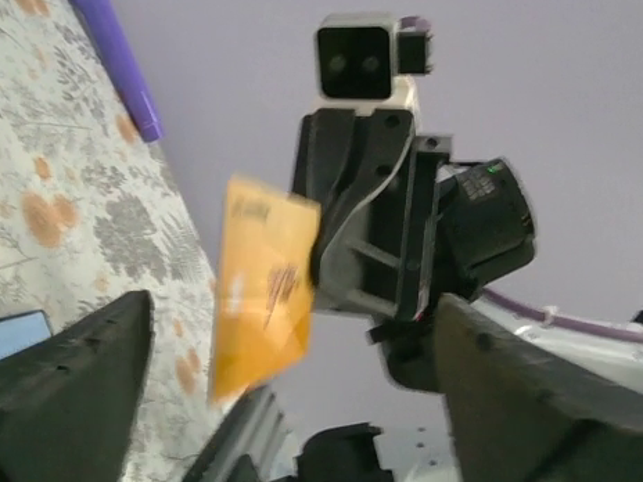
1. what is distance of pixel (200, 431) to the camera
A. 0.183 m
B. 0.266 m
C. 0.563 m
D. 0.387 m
C
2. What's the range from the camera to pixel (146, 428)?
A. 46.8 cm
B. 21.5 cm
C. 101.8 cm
A
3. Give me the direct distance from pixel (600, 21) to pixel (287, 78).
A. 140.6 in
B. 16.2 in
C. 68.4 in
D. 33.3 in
B
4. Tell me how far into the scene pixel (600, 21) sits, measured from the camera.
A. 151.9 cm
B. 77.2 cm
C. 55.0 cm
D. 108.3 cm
B
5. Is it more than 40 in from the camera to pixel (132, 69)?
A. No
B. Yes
A
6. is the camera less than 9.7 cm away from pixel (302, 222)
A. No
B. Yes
A
